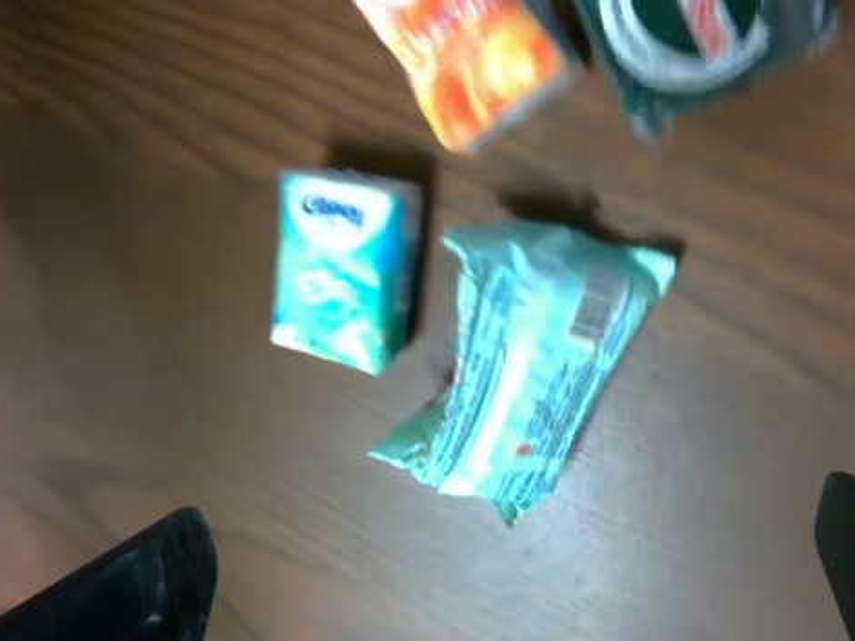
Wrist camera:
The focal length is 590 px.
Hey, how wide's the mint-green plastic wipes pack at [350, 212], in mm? 54 mm
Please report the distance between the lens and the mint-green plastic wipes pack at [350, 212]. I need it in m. 0.222 m
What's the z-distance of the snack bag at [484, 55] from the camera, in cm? 18.9 cm
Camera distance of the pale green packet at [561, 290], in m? 0.201 m
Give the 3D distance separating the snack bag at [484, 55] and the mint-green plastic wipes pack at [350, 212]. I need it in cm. 7.5 cm
